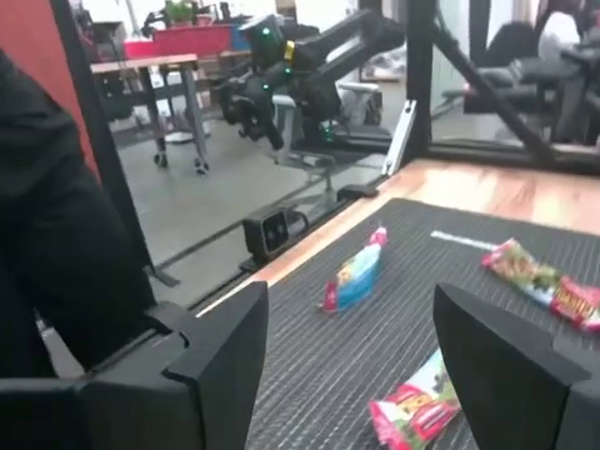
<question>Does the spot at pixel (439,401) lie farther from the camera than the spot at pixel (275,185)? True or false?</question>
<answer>False.</answer>
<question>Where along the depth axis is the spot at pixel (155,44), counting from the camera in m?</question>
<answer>Looking through the camera, the spot at pixel (155,44) is about 3.27 metres away.</answer>
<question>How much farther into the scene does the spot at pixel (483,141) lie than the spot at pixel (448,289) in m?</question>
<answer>How much farther the spot at pixel (483,141) is than the spot at pixel (448,289) from the camera: 0.65 metres.</answer>
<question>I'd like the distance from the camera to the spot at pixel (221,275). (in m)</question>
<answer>The scene depth at the spot at pixel (221,275) is 2.00 metres.</answer>
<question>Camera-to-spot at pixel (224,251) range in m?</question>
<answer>Judging by eye, the spot at pixel (224,251) is 2.23 metres from the camera.</answer>
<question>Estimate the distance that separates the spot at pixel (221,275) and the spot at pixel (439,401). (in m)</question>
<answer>The direct distance between the spot at pixel (221,275) and the spot at pixel (439,401) works out to 1.82 metres.</answer>
